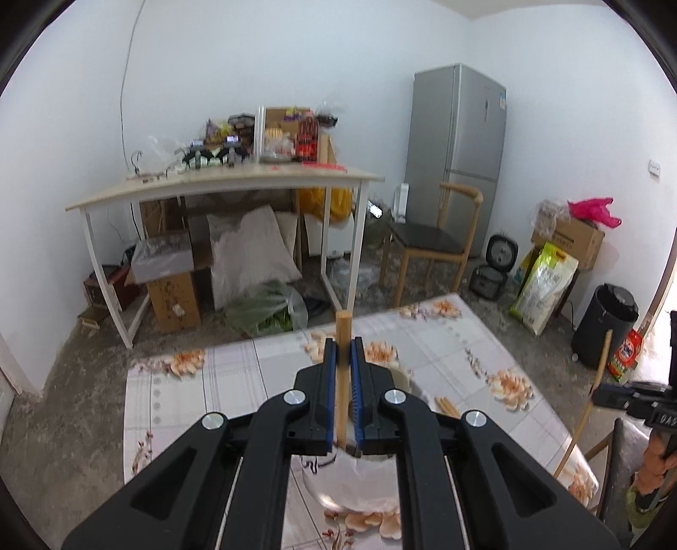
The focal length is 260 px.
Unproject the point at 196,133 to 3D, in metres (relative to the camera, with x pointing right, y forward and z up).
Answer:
(-1.067, 1.490, 1.136)

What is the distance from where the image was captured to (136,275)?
85.4 cm

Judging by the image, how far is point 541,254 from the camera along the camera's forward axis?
1250mm

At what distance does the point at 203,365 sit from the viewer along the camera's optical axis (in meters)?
0.378

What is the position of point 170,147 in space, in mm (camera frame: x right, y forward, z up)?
(-803, 921, 656)

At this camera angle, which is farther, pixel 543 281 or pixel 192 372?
pixel 543 281

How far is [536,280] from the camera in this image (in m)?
1.237

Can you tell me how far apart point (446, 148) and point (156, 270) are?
6.377 feet

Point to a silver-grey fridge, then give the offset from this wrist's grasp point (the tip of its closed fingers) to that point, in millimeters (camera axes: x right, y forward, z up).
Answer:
[460,155], offset (883, 1448, 972)

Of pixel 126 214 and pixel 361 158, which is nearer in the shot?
pixel 126 214

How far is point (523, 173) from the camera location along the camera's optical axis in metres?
1.582

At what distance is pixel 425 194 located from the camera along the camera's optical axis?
6.364 feet

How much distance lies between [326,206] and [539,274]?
1.340 m

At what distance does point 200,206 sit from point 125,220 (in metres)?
0.576

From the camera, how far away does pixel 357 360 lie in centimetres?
10.0

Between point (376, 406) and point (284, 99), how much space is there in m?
2.139

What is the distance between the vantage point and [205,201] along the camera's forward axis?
5.139ft

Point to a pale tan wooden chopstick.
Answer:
(341, 381)

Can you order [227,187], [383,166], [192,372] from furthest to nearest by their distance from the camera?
[383,166], [227,187], [192,372]
